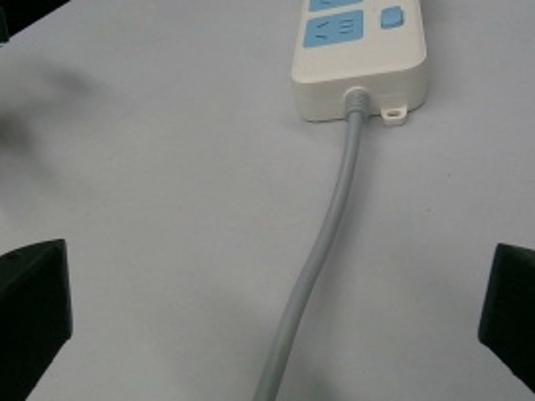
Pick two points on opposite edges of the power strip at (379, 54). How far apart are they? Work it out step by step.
True size ~ 7.0 cm
Edges: (295, 54), (425, 54)
Size in pixels = 425 - 295 = 130 px
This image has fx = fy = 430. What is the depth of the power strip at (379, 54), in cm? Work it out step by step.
Depth = focal length * true size / size in pixels = 430 * 7.0 / 130 = 23.2 cm
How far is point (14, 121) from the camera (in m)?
0.377
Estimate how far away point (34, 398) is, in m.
0.196
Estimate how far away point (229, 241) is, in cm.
21.7
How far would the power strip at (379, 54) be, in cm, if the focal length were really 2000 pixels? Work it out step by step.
Depth = focal length * true size / size in pixels = 2000 * 7.0 / 130 = 107.7 cm
